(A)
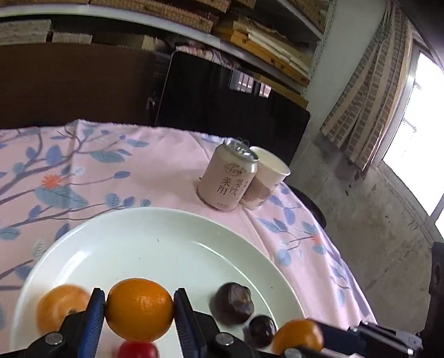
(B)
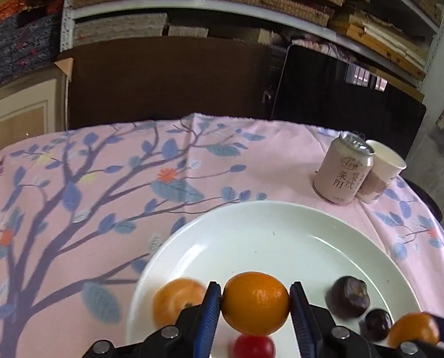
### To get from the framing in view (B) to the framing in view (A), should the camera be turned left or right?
right

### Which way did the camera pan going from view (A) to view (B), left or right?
left

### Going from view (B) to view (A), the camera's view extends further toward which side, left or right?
right

